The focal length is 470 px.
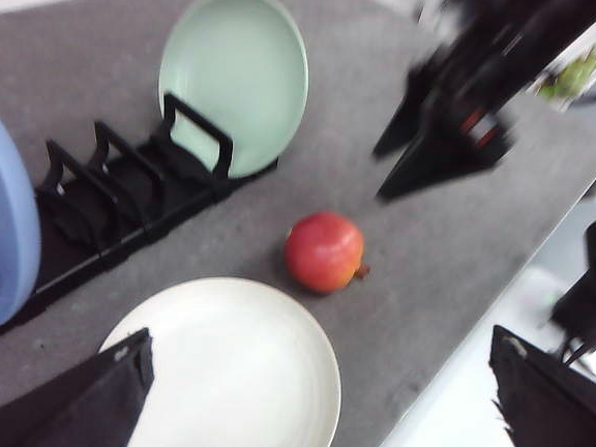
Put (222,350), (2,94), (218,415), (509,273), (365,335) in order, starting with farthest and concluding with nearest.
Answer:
1. (2,94)
2. (509,273)
3. (365,335)
4. (222,350)
5. (218,415)

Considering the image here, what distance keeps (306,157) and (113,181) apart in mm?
244

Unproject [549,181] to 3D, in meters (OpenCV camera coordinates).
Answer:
(0.378, -0.063, 0.691)

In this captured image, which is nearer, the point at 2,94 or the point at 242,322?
the point at 242,322

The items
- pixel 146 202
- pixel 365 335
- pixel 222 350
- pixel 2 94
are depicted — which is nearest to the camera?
pixel 222 350

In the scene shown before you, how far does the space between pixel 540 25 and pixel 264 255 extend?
339mm

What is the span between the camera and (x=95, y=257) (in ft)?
1.513

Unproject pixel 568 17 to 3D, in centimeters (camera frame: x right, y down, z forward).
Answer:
(16.4, -12.5, 27.9)

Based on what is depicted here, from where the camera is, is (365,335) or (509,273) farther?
(509,273)

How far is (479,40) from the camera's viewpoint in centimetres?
30.8

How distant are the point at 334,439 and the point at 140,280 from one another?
23.9 centimetres

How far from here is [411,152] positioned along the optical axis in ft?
1.119

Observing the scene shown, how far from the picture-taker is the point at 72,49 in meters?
0.704

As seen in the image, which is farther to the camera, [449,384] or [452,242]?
[452,242]

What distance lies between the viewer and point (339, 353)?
457mm

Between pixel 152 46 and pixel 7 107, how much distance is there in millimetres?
235

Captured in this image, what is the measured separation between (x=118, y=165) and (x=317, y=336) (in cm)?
29.6

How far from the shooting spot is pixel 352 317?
0.485 m

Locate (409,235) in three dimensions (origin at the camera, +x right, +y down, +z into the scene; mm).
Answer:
(137, 15, 572)

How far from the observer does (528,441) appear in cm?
10.2

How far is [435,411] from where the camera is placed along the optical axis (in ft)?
1.429

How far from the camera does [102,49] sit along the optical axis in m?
0.717

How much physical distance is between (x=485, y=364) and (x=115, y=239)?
393 mm
